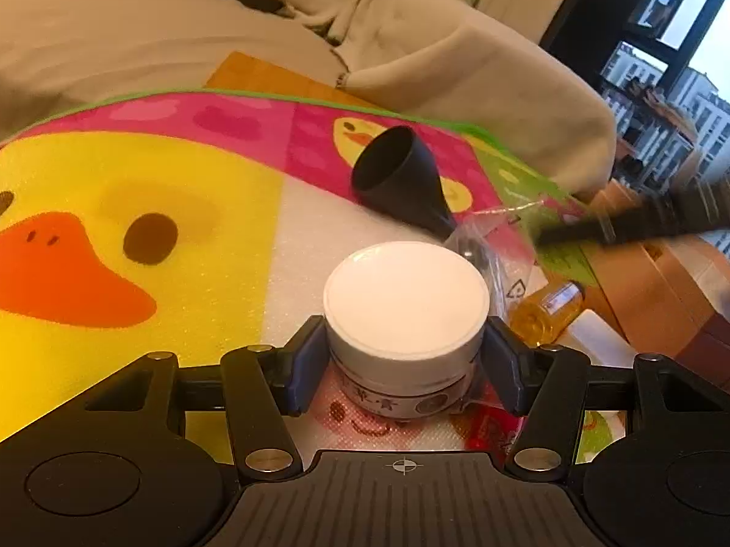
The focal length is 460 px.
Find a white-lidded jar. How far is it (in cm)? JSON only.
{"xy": [406, 331], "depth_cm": 12.3}
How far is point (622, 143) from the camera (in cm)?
230.2
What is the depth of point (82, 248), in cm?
13.9
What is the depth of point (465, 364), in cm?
12.8
